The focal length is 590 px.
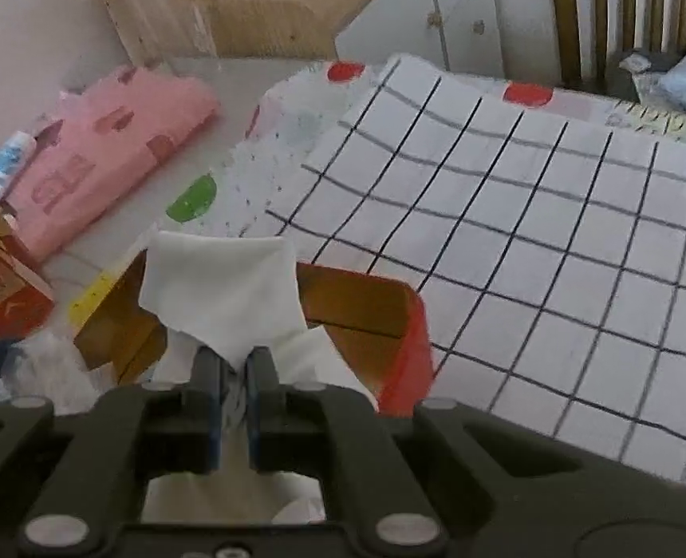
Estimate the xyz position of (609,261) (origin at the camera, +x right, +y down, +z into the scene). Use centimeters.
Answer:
(16.8, -0.7, 34.6)

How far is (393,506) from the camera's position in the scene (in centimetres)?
6.6

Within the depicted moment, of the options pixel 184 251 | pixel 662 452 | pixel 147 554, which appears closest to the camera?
pixel 147 554

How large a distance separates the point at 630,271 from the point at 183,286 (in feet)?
0.937

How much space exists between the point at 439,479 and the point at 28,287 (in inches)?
15.78

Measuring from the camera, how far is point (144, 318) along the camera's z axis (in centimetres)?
36.3

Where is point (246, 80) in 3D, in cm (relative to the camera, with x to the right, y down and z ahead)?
(-9.9, -20.9, 59.7)

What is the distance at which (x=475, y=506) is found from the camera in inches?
2.77

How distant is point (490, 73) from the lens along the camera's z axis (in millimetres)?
1060

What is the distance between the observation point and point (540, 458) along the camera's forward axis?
0.079 metres

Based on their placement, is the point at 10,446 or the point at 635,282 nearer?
the point at 10,446

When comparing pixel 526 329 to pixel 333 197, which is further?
pixel 333 197

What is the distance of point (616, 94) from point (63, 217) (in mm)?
792

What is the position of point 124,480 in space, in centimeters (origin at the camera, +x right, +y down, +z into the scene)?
(-2.7, 2.6, 6.8)

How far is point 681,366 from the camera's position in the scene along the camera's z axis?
289mm

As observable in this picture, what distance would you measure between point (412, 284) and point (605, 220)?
13.7 centimetres

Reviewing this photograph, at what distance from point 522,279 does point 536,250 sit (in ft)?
0.081

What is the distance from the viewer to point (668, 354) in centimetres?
29.6

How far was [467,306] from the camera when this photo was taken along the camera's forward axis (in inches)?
13.86

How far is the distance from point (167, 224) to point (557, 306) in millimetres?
301

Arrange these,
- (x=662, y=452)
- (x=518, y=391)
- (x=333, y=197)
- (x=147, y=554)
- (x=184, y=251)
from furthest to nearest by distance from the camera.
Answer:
(x=333, y=197) → (x=518, y=391) → (x=662, y=452) → (x=184, y=251) → (x=147, y=554)

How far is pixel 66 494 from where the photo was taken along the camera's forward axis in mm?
61
